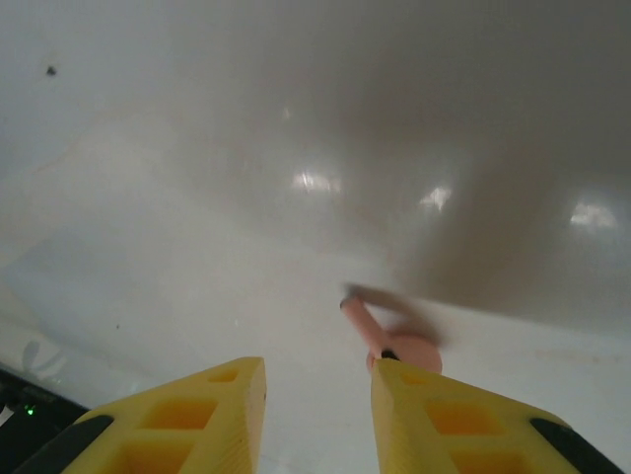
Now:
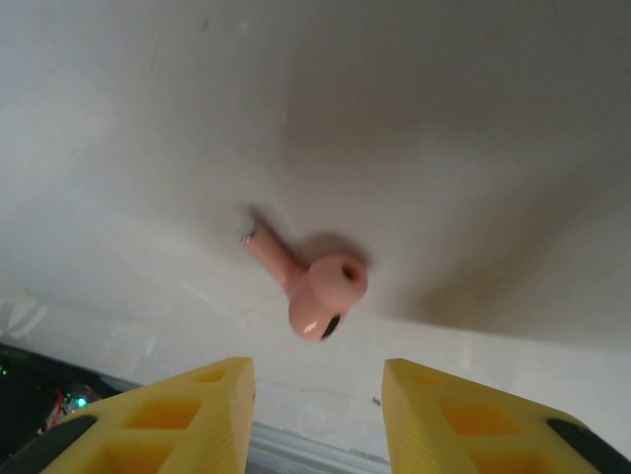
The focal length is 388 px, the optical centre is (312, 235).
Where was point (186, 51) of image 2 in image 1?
[346, 320]
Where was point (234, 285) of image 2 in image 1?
[310, 411]
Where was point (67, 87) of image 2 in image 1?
[257, 304]
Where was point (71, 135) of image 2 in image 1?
[241, 318]
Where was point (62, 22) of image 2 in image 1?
[277, 287]
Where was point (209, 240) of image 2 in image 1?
[307, 386]
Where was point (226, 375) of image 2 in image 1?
on the gripper
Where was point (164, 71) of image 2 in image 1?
[328, 321]
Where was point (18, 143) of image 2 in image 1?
[195, 307]
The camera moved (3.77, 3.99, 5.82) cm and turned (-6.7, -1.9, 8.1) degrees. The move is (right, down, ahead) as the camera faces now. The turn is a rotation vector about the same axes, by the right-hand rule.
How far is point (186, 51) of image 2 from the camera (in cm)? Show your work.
In image 1: (346, 320)
Lens distortion: small
With the camera's turn undone = (346, 320) rotated by (6.7, 1.9, -8.1) degrees = (367, 267)
Shift in y = 267 - 51 = 216 px
Pixels from centre = 267 - 235 = 32 px
Depth = (focal length × move down - pixels from centre × move ahead) / shift = (388 × 3.99 - 32 × 5.82) / 216 = (1548.12 - 186.24) / 216 = 1361.88 / 216 = 6.3 cm
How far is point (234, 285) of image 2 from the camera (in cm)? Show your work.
In image 1: (310, 411)
Lens distortion: small
With the camera's turn undone = (310, 411) rotated by (6.7, 1.9, -8.1) degrees = (343, 357)
Shift in x = 343 - 234 = 109 px
Pixels from centre = 343 - 312 = 31 px
Depth = (focal length × move right - pixels from centre × move ahead) / shift = (388 × 3.77 - 31 × 5.82) / 109 = (1462.76 - 180.42) / 109 = 1282.34 / 109 = 11.8 cm
